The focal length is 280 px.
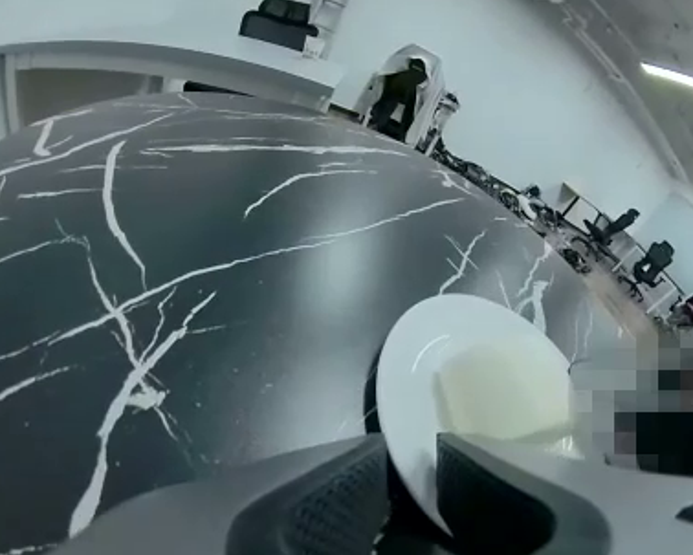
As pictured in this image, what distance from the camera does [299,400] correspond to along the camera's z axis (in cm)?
10.9

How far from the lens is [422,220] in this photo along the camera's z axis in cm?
27.1

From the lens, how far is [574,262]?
8.096 ft

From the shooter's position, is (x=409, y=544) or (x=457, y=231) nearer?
(x=409, y=544)

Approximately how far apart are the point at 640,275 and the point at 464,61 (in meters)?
4.20

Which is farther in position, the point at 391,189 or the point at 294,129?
the point at 294,129

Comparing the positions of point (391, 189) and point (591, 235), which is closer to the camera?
point (391, 189)

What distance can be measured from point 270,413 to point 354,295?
0.08m

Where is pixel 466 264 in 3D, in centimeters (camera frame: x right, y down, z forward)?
(10.9, -1.3, 23.7)

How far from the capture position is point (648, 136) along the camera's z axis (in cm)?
275.5

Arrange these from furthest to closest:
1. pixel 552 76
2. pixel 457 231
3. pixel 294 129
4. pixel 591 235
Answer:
pixel 591 235, pixel 552 76, pixel 294 129, pixel 457 231

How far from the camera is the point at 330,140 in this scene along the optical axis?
36.0 cm

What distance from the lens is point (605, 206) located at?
3730 mm

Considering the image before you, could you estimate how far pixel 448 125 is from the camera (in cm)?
347.5

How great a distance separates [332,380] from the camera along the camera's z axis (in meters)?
0.12

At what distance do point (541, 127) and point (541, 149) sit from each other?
35.7cm

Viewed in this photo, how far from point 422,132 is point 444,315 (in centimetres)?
241.7

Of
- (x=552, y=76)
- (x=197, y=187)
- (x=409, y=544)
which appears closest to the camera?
(x=409, y=544)

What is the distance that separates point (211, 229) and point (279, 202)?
60mm

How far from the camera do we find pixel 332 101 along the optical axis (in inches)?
135.90

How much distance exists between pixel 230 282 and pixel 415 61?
234.8cm

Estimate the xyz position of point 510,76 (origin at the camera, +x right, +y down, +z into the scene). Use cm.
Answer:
(205.3, -284.3, 289.9)

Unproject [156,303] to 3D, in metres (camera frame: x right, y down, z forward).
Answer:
(-0.088, 0.010, 0.120)
